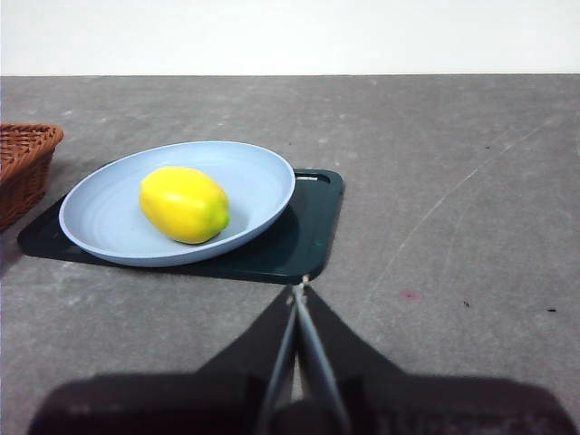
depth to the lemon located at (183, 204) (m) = 0.307
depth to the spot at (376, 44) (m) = 0.692
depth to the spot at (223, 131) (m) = 0.546
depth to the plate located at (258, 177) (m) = 0.402
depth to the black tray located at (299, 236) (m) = 0.340
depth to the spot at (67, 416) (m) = 0.053
